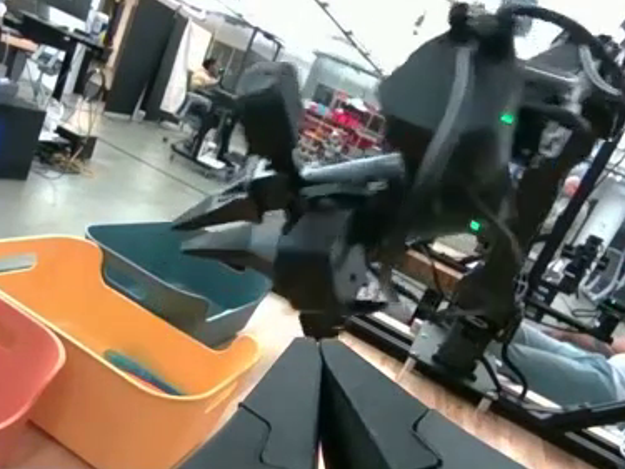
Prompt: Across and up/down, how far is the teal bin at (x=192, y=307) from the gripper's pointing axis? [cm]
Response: 8cm left / 13cm down.

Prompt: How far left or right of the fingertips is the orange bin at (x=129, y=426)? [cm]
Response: 10cm left.

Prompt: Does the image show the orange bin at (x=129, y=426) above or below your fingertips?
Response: Below.

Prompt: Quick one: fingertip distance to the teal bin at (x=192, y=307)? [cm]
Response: About 36cm.

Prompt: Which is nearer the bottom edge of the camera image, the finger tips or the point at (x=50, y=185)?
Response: The finger tips.

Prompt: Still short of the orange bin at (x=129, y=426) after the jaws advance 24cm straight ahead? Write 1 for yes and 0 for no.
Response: 0

